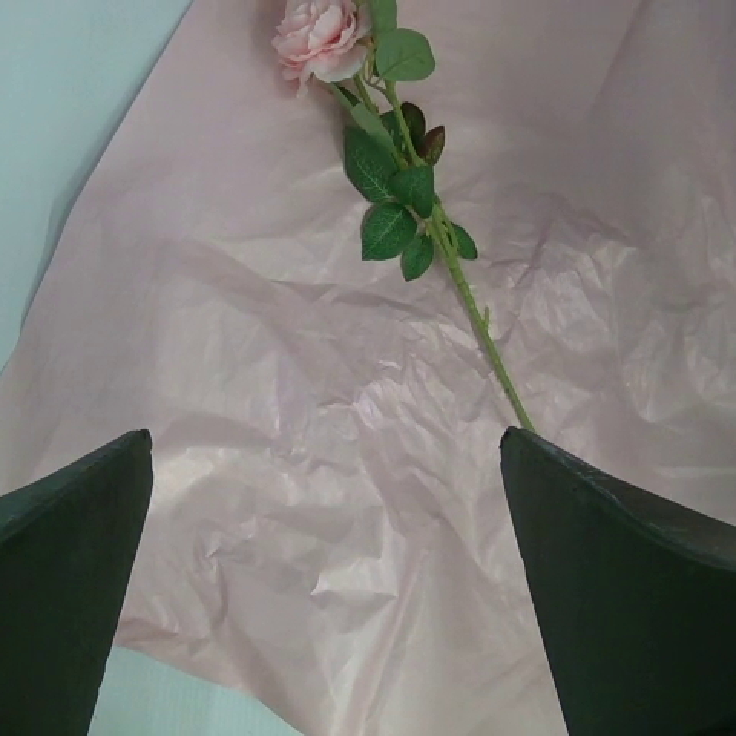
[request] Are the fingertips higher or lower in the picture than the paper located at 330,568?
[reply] higher
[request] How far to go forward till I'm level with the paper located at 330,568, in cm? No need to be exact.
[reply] 5
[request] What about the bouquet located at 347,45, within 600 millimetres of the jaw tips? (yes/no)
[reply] yes
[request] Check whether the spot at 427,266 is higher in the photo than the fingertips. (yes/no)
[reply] yes
